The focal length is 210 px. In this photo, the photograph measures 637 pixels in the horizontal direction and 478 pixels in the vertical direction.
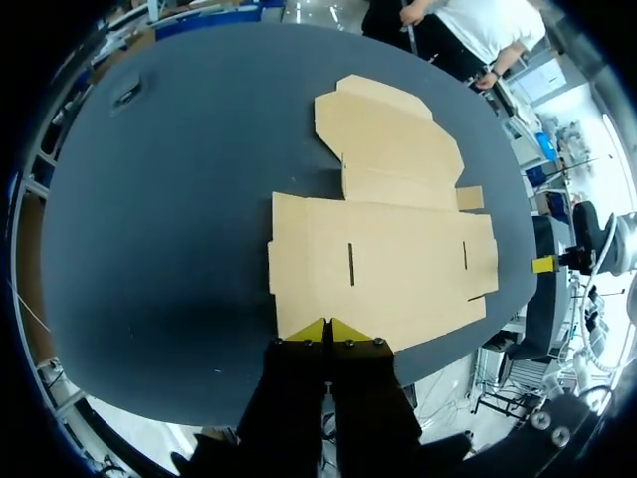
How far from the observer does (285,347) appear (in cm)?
7.7

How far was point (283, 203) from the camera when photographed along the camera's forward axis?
0.617 ft

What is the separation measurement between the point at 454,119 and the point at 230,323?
529mm

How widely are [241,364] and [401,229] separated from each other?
232 mm

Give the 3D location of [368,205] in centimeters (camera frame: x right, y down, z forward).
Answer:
(4.7, -4.6, 23.1)

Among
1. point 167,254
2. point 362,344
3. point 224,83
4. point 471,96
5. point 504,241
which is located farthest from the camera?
point 471,96

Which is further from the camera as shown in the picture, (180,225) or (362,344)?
(180,225)

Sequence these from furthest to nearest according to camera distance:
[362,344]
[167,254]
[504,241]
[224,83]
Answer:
1. [504,241]
2. [224,83]
3. [167,254]
4. [362,344]

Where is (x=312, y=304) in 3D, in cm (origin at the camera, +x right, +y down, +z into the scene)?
(-1.5, 5.6, 19.6)

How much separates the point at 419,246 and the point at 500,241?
246 mm

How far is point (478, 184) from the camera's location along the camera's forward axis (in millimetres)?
315

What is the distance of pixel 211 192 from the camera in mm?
183

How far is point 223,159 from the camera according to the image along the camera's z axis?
190 millimetres

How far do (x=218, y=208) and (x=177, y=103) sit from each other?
18.2 cm

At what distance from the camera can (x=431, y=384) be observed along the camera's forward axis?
43.16 inches

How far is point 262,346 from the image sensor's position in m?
0.179

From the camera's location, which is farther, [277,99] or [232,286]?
[277,99]

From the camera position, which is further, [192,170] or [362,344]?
[192,170]

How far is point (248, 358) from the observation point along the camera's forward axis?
0.570ft

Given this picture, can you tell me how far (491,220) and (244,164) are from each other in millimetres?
423

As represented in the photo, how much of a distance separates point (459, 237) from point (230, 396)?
1.196 feet

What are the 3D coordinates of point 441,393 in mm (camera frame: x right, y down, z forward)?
(866, 1125, 1123)

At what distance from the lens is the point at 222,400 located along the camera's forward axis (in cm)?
15.6
